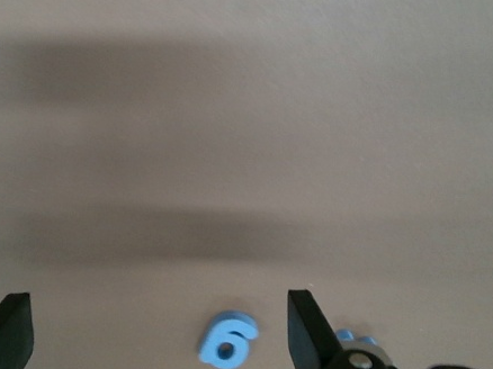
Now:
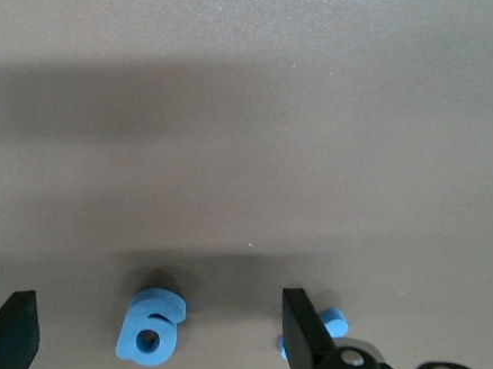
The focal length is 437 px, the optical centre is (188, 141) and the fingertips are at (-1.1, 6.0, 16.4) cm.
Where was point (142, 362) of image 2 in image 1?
[219, 366]
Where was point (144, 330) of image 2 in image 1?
[223, 342]
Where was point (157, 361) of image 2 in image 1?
[231, 365]
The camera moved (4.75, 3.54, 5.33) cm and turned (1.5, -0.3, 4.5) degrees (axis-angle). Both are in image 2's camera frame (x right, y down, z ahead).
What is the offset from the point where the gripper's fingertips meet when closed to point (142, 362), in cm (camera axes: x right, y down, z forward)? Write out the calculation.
In image 1: (219, 366)
Lens distortion: small
With the camera's turn undone = (219, 366) rotated by (-1.5, 0.3, -4.5) degrees = (240, 377)
Parallax in x = 240 − 142 = 98 px
Pixels from centre = 240 − 188 = 52 px
Depth = (focal length × move right − pixels from centre × move ahead) ÷ parallax = (437 × 4.75 − 52 × 5.33) ÷ 98 = (2075.75 − 277.16) ÷ 98 = 1798.59 ÷ 98 = 18.4 cm
Right of the camera = (x − centre x) × depth ÷ focal length = (142 − 188) × 18.4 ÷ 437 = -1.9 cm
Down from the camera = (y − centre y) × depth ÷ focal length = (362 − 141) × 18.4 ÷ 437 = 9.3 cm
From the fingertips = (right, down, depth) − fingertips = (-1.9, 9.3, 18.4) − (-1.1, 6.0, 16.4) = (-0.8, 3.3, 2.0) cm
Is that point where the fingertips would close? no
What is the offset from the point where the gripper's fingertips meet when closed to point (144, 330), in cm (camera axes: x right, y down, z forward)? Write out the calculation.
In image 1: (223, 342)
Lens distortion: small
With the camera's turn undone = (223, 342) rotated by (-1.5, 0.3, -4.5) degrees = (242, 353)
Parallax in x = 242 − 144 = 98 px
Pixels from centre = 242 − 188 = 54 px
Depth = (focal length × move right − pixels from centre × move ahead) ÷ parallax = (437 × 4.75 − 54 × 5.33) ÷ 98 = (2075.75 − 287.82) ÷ 98 = 1787.93 ÷ 98 = 18.2 cm
Right of the camera = (x − centre x) × depth ÷ focal length = (144 − 188) × 18.2 ÷ 437 = -1.8 cm
Down from the camera = (y − centre y) × depth ÷ focal length = (330 − 141) × 18.2 ÷ 437 = 7.9 cm
From the fingertips = (right, down, depth) − fingertips = (-1.8, 7.9, 18.2) − (-1.1, 6.0, 16.4) = (-0.7, 1.9, 1.8) cm
Is that point where the fingertips would close? no
